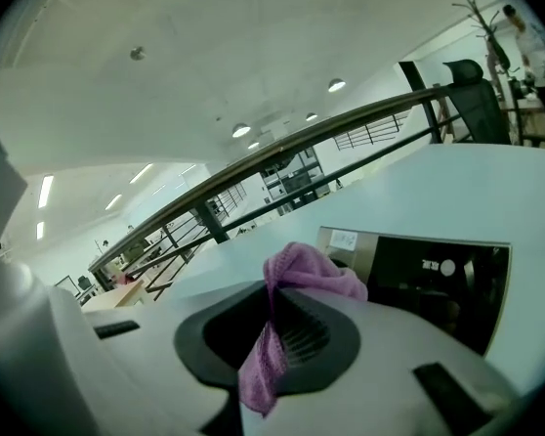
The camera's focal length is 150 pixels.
Point x=320, y=107 or the cloth at x=302, y=268, which one's closer?
[A] point x=320, y=107
[B] the cloth at x=302, y=268
B
Quick one: point x=216, y=78 or point x=315, y=79, which is farther out from the camera?
[A] point x=216, y=78
[B] point x=315, y=79
B
Tell me: point x=350, y=151 or point x=158, y=224, which is nearer the camera?
[A] point x=158, y=224
[B] point x=350, y=151
A
For point x=168, y=188 and point x=287, y=122, whose distance to the camera is larger?
[A] point x=168, y=188
[B] point x=287, y=122
B
how far away is the cloth at x=302, y=268 from point x=168, y=188
[A] 8.4 m
[B] 18.7 m
[C] 12.5 m
[D] 5.6 m
D
Between point x=315, y=79 and point x=350, y=151, what's the distance?
[A] 4.6 m
[B] 3.0 m
[C] 7.0 m
B
